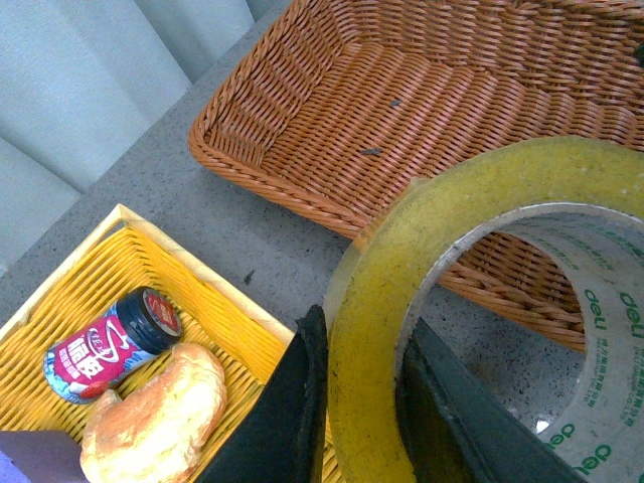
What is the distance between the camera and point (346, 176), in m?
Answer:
Close to 0.324 m.
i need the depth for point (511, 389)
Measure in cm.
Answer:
The camera is 24.0 cm from point (511, 389).
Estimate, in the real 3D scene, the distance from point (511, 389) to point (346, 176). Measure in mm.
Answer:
Close to 191 mm.
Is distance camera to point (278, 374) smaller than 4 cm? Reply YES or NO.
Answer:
NO.
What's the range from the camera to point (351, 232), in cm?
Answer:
Around 23.7 cm.
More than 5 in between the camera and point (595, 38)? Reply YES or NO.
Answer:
YES.
